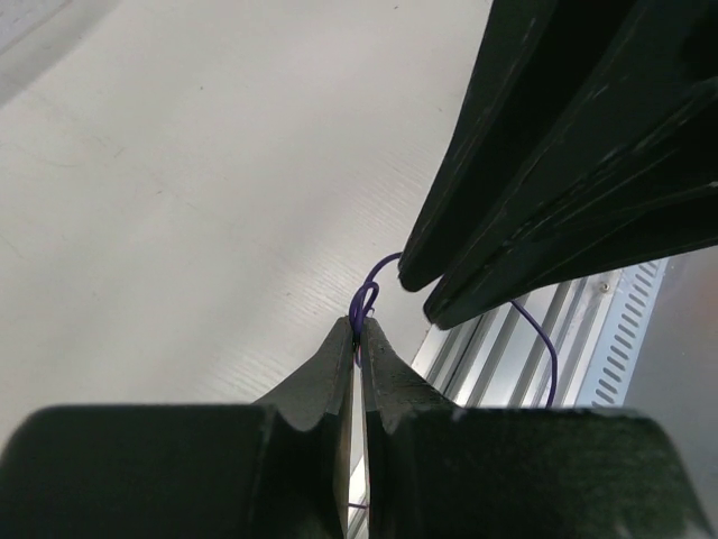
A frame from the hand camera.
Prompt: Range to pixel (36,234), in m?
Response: Close to 0.290m.

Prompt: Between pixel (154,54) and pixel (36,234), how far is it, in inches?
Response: It comes to 6.7in.

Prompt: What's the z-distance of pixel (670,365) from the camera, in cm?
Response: Close to 37.6cm.

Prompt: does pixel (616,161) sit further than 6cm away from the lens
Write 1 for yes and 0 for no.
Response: 1

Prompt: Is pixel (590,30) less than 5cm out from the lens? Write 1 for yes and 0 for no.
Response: 0

